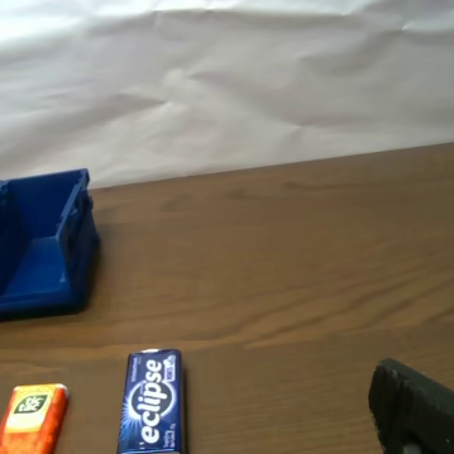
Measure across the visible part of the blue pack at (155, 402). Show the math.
Physical size ≈ 3.9 cm
Edge pixels: (123, 402), (184, 402)
Apparent size = 184 - 123 = 61 px
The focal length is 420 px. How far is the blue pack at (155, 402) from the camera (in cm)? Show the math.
Distance from the camera = focal length × physical size / apparent size = 420 × 3.9 / 61 = 26.9 cm
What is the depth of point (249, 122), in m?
0.586
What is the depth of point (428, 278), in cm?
36.8
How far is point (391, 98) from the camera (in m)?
0.578
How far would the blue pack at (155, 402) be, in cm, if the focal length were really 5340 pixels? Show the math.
Distance from the camera = focal length × physical size / apparent size = 5340 × 3.9 / 61 = 341.4 cm
